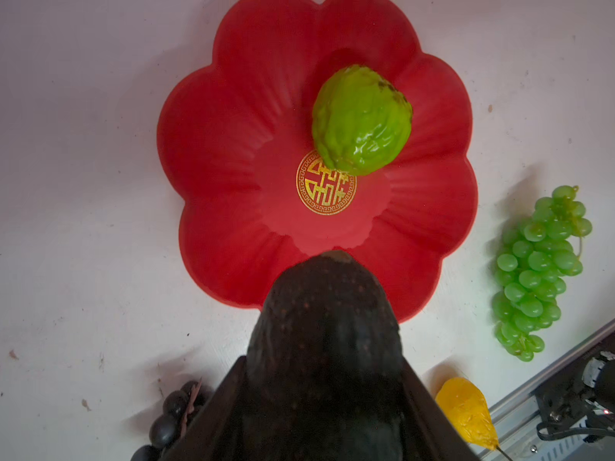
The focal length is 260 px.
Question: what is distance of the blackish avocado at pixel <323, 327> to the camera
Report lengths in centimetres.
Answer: 7.0cm

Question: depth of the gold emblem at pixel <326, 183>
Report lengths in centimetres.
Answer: 24.5cm

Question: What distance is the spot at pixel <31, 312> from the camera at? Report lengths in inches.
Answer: 8.3in

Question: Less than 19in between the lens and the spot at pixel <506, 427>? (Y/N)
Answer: Y

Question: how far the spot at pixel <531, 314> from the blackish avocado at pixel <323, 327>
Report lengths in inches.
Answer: 11.9in

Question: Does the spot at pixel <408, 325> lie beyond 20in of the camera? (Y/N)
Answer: N

